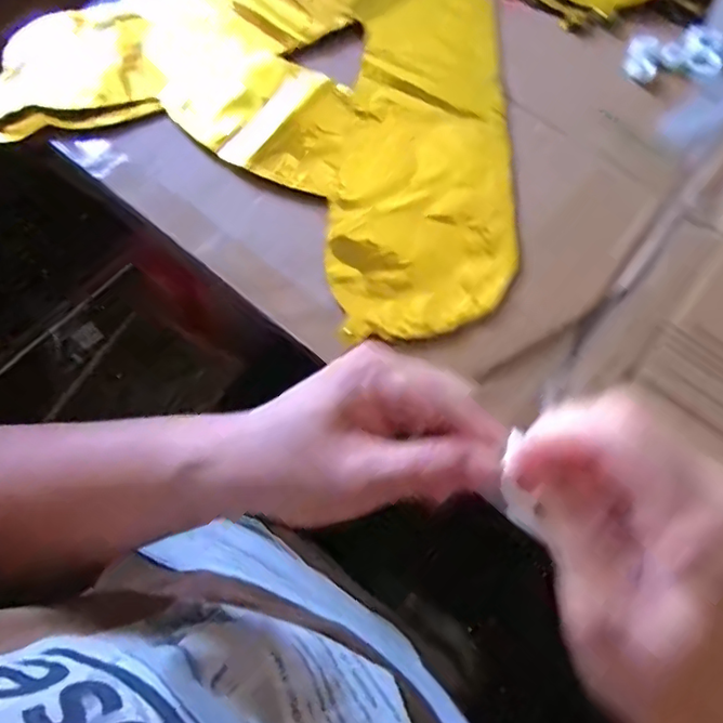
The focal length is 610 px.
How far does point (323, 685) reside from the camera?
1.144 feet

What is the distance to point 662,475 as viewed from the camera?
0.168 metres

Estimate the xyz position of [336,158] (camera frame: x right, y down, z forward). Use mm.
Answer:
(-18, -147, 433)

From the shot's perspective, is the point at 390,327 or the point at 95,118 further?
the point at 95,118

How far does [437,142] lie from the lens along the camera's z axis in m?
0.431

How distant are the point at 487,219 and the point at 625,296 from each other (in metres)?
0.105

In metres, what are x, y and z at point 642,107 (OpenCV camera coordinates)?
(0.219, -0.198, 0.450)

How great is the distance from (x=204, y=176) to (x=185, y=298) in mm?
90

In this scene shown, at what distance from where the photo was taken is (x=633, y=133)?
44.3 cm

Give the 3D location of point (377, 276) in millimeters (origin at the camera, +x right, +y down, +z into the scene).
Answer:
(11, -56, 398)

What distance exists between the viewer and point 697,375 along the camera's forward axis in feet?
1.250

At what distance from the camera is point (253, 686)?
0.304 meters

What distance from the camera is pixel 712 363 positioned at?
382 millimetres

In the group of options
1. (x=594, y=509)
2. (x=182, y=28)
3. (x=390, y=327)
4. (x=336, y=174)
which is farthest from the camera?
(x=182, y=28)

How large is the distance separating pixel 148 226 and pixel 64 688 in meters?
0.306

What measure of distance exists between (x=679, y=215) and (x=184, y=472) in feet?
1.194

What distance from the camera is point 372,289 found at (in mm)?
395

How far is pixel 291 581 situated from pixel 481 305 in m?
0.254

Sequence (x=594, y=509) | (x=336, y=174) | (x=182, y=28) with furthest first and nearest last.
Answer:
(x=182, y=28), (x=336, y=174), (x=594, y=509)

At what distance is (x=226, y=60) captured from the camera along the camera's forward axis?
19.41 inches

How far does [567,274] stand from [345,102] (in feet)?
0.677

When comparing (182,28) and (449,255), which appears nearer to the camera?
(449,255)

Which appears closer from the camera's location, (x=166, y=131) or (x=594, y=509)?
(x=594, y=509)
